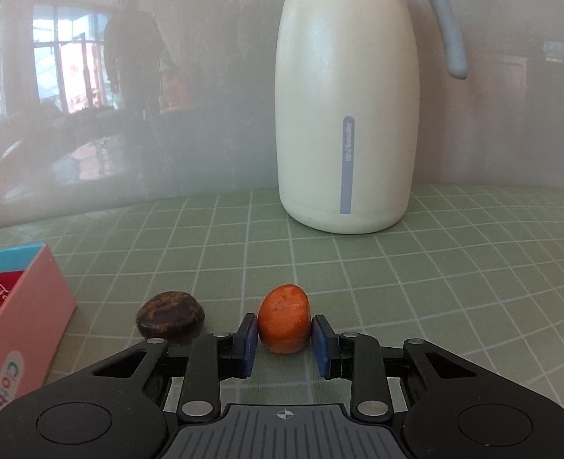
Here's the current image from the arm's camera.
Input: What's the camera's distance to pixel <386, 199>? Tell me briefly.
Output: About 23.3 cm.
Input: Can you tell how far pixel <154, 109> is from the camera? Tell me briefly.
Output: Looks like 31.5 cm.
Input: Pixel <121, 123> is less than 40 cm from camera, true? Return a boolean.
Output: true
Input: How far from the camera would you say pixel <108, 215> is? Tell me briefly.
Output: The camera is 31.5 cm from pixel <108, 215>.
